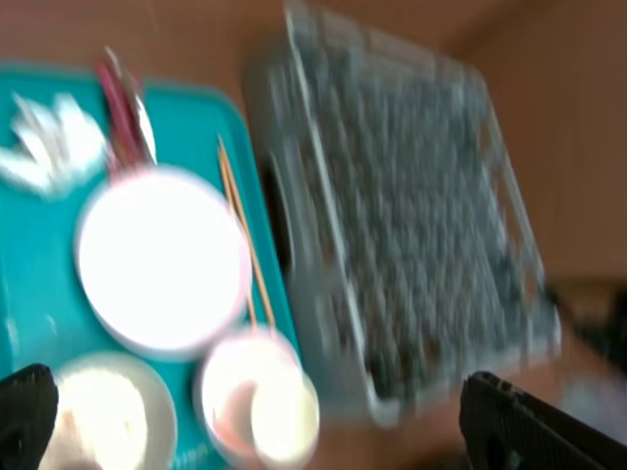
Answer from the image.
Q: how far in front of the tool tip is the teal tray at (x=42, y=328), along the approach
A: 0.218 m.
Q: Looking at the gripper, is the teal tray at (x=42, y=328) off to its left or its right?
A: Left.
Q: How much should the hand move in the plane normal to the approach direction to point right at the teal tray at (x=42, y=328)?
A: Left: 0.186 m, then down: 0.157 m.
